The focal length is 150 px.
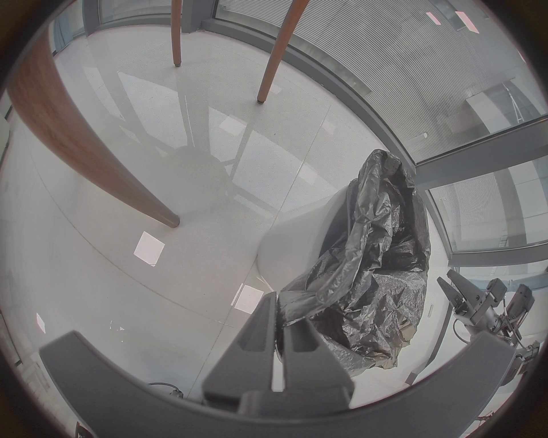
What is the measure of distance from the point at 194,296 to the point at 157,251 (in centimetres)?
12.0

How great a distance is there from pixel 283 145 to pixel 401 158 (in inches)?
29.05

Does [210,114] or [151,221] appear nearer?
[151,221]

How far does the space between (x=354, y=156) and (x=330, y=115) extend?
0.190 metres

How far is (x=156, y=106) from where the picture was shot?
0.898ft

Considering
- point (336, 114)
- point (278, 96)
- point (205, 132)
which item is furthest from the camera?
point (336, 114)

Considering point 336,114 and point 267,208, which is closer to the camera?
point 267,208

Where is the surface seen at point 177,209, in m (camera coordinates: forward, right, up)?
(0.282, -0.205, 0.023)

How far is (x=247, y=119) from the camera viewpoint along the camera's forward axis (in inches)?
14.33

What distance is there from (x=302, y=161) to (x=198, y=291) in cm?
42.1

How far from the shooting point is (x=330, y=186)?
435 mm

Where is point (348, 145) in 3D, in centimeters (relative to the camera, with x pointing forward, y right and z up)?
(50.1, 28.7, 28.6)

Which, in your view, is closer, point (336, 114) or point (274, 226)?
point (274, 226)

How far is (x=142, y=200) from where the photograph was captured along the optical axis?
129 mm

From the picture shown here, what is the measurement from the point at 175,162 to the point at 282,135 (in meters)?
0.296

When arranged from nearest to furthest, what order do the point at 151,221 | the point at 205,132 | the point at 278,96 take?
the point at 151,221
the point at 205,132
the point at 278,96

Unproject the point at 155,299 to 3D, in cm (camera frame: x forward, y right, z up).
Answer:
(23.2, -24.4, -16.4)

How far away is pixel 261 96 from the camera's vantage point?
1.172ft

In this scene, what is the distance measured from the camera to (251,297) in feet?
1.008

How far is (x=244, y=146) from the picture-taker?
352 mm

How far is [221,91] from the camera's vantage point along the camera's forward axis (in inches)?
13.58

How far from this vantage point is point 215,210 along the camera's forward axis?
0.310 meters

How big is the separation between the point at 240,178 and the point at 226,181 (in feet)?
0.113
